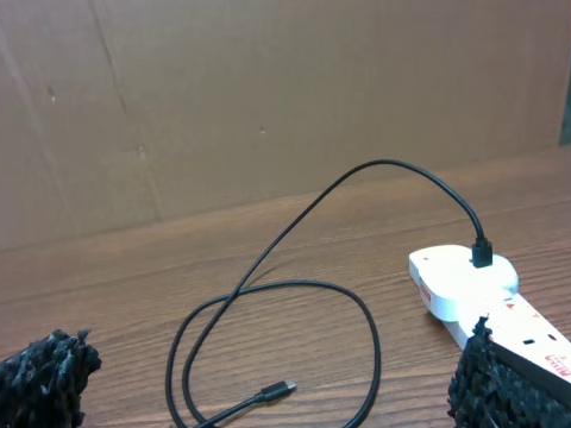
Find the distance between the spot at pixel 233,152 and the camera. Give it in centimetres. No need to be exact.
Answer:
60 centimetres.
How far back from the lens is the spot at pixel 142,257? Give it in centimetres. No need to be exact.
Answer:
54 centimetres.
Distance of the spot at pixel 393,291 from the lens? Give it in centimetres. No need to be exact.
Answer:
39 centimetres.
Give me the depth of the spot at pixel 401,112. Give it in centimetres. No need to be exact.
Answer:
60 centimetres.
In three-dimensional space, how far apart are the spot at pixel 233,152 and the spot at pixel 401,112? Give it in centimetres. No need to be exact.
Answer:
27 centimetres.
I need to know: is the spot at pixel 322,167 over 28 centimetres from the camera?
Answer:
Yep.
